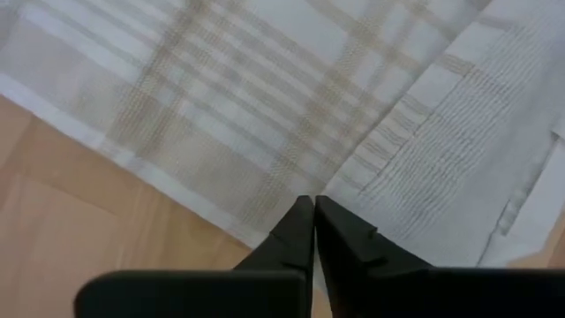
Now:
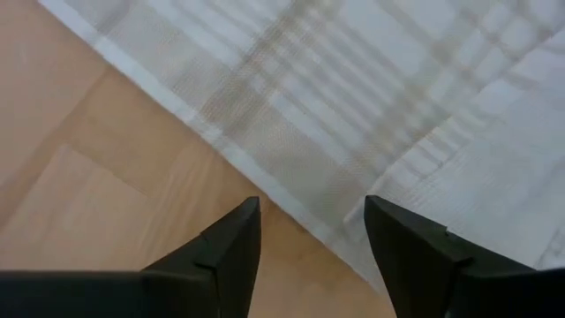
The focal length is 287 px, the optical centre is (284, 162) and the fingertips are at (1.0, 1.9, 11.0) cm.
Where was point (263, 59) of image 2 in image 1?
[165, 69]
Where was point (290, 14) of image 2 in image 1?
[188, 14]
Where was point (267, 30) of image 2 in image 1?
[165, 35]
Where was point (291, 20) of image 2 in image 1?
[190, 20]
